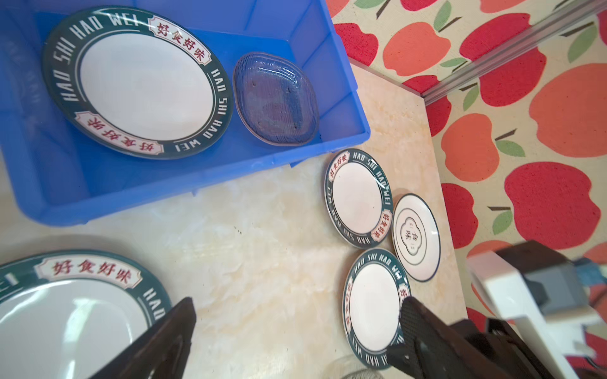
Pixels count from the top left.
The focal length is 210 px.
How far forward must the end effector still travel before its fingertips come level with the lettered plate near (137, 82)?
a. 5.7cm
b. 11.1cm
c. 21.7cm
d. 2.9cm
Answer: c. 21.7cm
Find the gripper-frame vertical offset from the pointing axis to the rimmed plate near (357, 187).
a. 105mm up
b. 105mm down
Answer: b. 105mm down
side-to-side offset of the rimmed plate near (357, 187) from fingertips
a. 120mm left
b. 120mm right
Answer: b. 120mm right
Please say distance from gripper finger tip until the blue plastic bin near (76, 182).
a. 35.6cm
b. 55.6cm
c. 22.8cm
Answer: c. 22.8cm
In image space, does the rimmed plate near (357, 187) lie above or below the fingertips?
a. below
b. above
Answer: b. above
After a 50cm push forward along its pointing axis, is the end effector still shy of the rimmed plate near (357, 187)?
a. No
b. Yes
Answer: a. No
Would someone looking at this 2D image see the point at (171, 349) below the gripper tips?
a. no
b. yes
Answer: b. yes
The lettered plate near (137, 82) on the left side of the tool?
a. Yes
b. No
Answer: a. Yes
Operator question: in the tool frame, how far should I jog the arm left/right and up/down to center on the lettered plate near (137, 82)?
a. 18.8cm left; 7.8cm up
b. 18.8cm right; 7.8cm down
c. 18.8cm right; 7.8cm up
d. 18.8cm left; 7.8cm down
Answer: a. 18.8cm left; 7.8cm up
